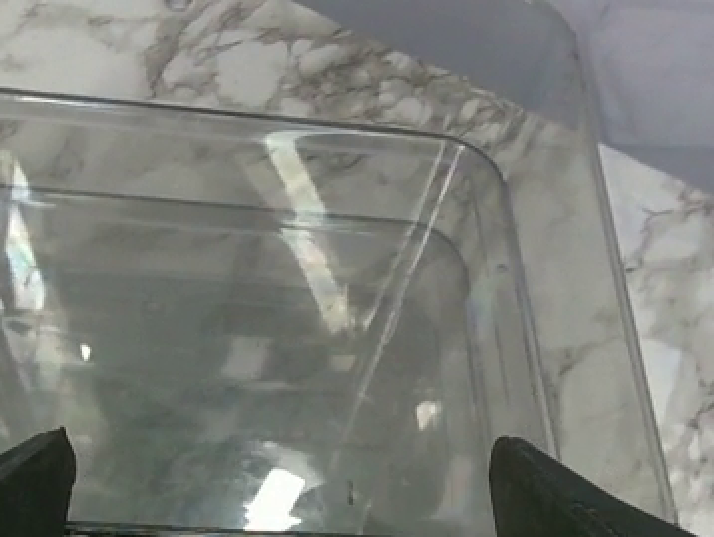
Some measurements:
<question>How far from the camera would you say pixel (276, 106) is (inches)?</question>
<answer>roughly 17.8 in</answer>
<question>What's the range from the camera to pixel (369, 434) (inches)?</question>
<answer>roughly 13.4 in</answer>
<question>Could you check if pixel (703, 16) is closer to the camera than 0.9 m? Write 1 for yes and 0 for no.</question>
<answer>1</answer>
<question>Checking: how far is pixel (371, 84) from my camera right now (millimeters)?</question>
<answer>roughly 479 mm</answer>
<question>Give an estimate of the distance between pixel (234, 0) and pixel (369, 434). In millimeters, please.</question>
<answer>roughly 299 mm</answer>
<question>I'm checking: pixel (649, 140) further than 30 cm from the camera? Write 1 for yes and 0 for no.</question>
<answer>1</answer>
